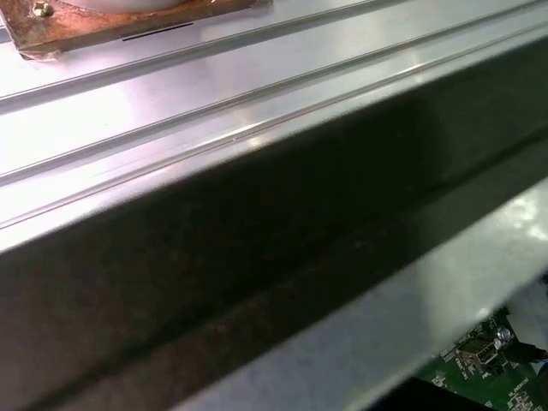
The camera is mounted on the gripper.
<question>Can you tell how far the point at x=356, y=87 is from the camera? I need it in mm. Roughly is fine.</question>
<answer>Roughly 231 mm.</answer>
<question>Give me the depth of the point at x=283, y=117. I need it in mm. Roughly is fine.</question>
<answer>Roughly 213 mm.</answer>
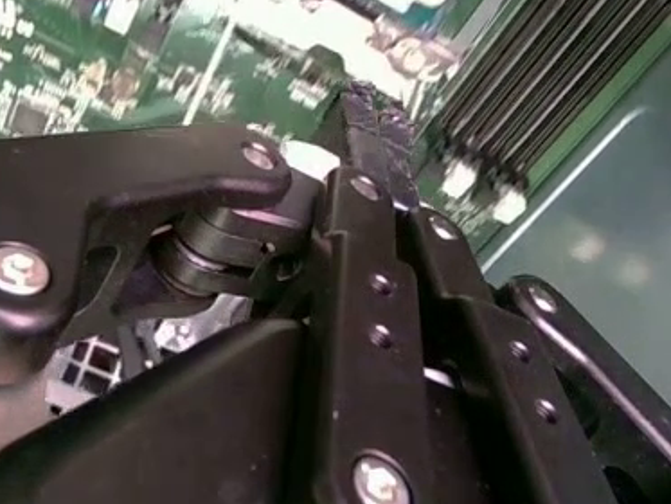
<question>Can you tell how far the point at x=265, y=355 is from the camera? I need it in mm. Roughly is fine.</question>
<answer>Roughly 83 mm.</answer>
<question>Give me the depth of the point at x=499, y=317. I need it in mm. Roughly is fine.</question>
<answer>Roughly 103 mm.</answer>
